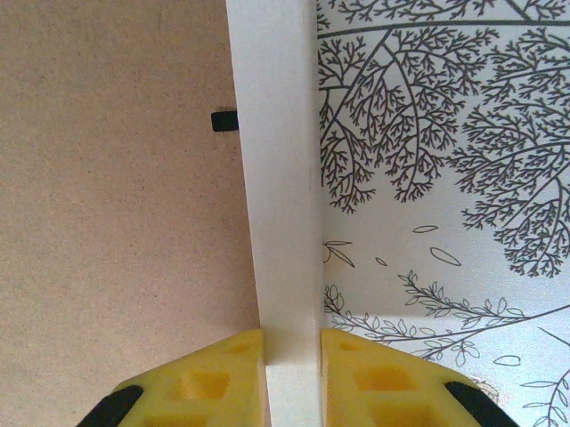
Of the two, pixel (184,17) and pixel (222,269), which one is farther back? pixel (222,269)
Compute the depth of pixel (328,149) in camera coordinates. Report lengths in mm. 86 millimeters
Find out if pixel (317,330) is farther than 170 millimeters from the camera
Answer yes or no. no
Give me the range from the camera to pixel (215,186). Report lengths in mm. 93 millimeters
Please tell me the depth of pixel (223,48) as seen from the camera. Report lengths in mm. 82 millimeters
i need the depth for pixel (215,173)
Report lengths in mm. 92 millimeters
